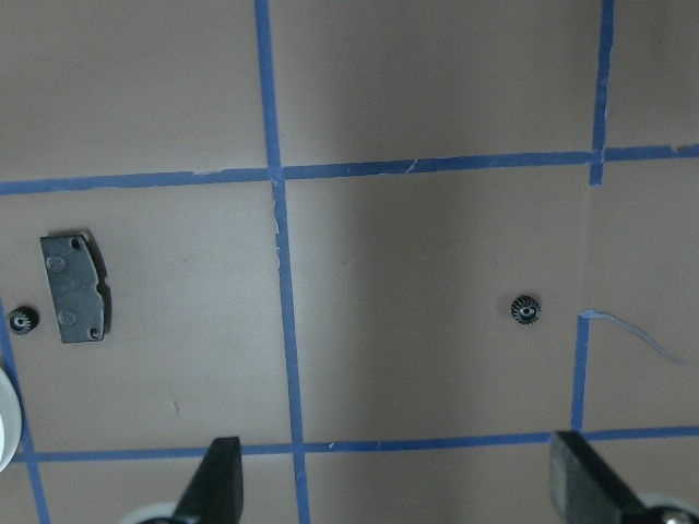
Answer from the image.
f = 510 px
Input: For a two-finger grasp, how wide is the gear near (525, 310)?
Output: 0.022 metres
